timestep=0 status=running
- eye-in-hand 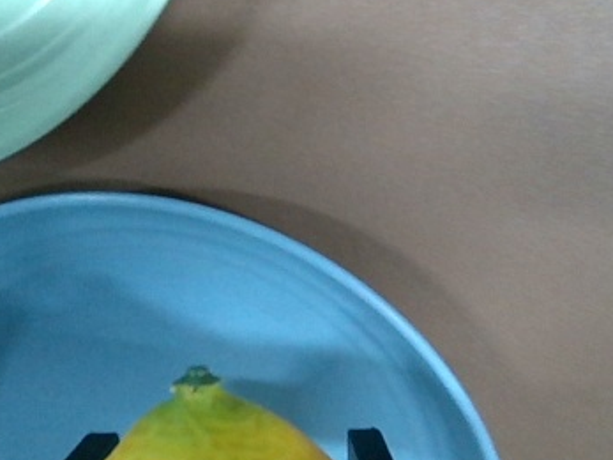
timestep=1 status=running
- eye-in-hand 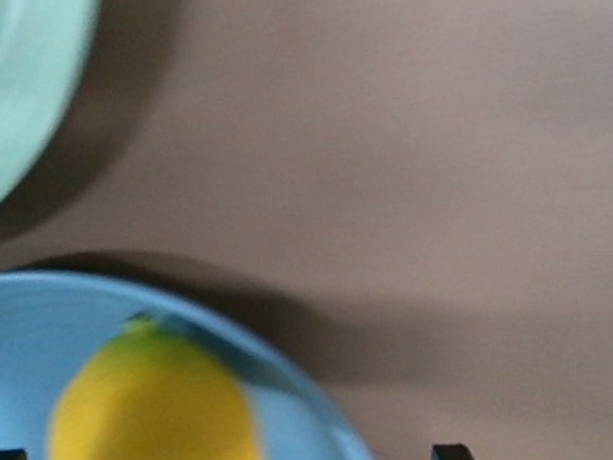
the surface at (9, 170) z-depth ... 6.8 inches
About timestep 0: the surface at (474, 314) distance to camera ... 7.3 inches
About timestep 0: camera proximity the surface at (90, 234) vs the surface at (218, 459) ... The surface at (218, 459)
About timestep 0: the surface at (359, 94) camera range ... 6.8 inches
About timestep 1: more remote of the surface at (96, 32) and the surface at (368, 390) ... The surface at (368, 390)
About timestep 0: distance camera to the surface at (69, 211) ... 6.6 inches
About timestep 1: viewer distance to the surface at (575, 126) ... 7.4 inches
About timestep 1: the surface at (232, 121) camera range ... 7.6 inches
